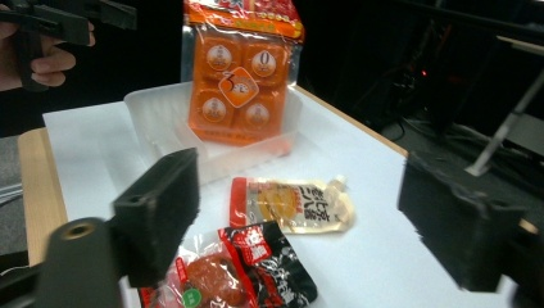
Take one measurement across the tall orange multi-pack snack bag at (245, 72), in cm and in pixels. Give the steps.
Actual size ≈ 17.9 cm
Edges: (182, 72), (297, 72)
Size in pixels = 297 - 182 = 115 px
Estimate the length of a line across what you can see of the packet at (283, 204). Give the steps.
Actual size ≈ 16.1 cm
Edges: (230, 205), (351, 204)
Size in pixels = √((351 - 230)² + (205 - 204)²) = 121 px
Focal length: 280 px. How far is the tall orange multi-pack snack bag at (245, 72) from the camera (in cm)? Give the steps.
Distance from the camera = focal length × actual size / size in pixels = 280 × 17.9 / 115 = 43.6 cm
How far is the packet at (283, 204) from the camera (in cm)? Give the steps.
Distance from the camera = focal length × actual size / size in pixels = 280 × 16.1 / 121 = 37.3 cm
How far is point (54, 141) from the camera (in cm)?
42.9
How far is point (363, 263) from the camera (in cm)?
31.8
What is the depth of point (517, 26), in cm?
85.1
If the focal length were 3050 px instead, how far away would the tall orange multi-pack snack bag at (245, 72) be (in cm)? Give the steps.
Distance from the camera = focal length × actual size / size in pixels = 3050 × 17.9 / 115 = 474.7 cm
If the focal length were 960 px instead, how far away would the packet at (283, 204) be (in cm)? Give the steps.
Distance from the camera = focal length × actual size / size in pixels = 960 × 16.1 / 121 = 127.7 cm
